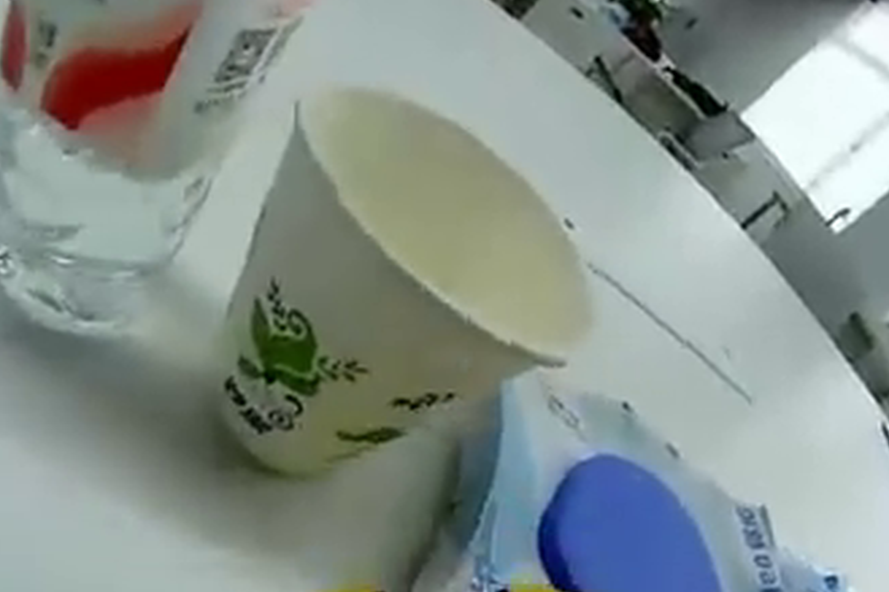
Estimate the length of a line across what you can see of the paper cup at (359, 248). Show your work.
True size ~ 6.2 cm
Edges: (297, 112), (434, 410)
Size in pixels = sqrt((434 - 297)**2 + (410 - 112)**2) = 328 px
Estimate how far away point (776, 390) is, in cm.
49.3
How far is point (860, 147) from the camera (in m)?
2.74
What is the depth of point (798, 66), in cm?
344.2
